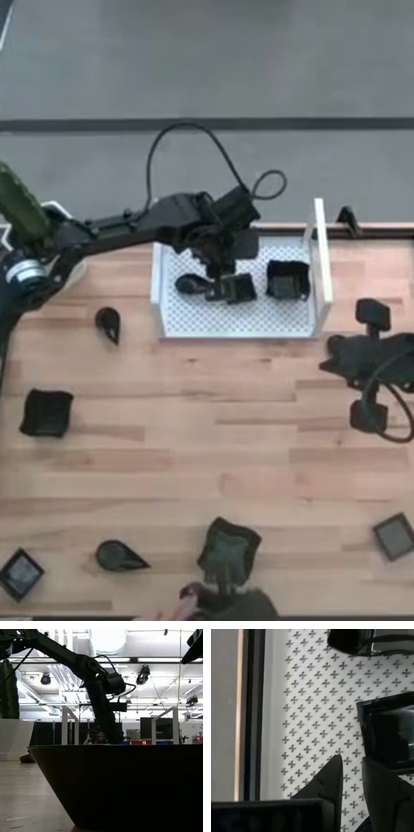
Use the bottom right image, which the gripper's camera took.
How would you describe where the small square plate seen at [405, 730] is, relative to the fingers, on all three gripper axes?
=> right 4.6 centimetres, up 0.5 centimetres and forward 4.6 centimetres
